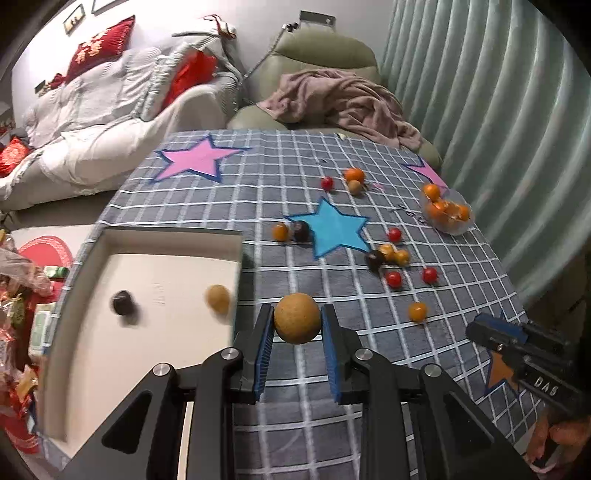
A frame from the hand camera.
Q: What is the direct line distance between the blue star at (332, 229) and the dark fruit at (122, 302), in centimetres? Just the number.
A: 28.5
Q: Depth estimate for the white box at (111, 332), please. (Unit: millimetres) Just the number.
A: 173
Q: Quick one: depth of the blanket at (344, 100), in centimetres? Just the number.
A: 81.4
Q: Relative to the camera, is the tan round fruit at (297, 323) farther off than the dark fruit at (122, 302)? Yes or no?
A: No.
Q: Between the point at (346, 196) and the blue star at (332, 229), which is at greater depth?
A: point at (346, 196)
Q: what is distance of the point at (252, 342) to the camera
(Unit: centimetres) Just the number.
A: 8.7
